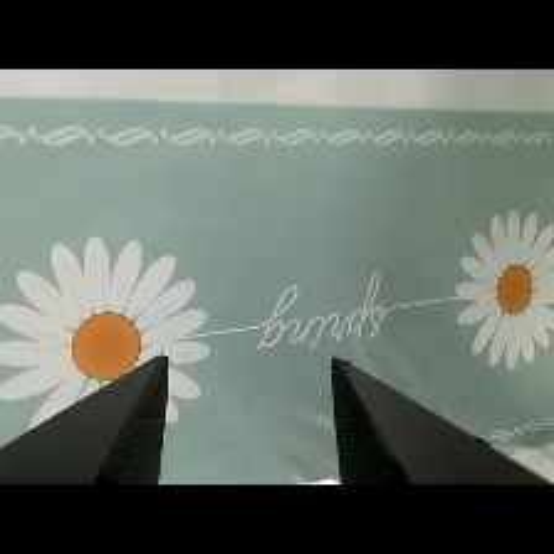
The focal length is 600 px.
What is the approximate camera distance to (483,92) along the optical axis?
0.430 meters

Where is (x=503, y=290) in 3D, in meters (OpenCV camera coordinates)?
(0.187, 0.003, 0.454)

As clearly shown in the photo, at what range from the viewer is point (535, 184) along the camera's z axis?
0.459m

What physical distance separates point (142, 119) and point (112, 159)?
28 millimetres

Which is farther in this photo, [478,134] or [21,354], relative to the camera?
[478,134]

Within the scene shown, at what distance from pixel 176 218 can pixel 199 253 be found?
0.079 feet

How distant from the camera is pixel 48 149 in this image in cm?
30.8

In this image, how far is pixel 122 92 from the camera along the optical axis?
32.2cm

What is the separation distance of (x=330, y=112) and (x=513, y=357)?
0.242 meters

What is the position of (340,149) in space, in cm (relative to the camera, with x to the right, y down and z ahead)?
(5.3, -8.8, 38.3)

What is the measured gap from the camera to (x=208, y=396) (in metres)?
0.357

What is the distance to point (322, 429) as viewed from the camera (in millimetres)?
393

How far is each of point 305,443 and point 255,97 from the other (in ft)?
0.724

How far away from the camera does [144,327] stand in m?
0.337

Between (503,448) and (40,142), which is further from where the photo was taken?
(503,448)

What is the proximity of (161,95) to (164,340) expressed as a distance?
138 mm

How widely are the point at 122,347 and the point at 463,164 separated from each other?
0.272m

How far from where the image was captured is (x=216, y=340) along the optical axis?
14.01 inches

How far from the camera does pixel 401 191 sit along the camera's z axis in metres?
0.406

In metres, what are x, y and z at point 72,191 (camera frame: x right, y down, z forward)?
(-0.098, -0.050, 0.315)
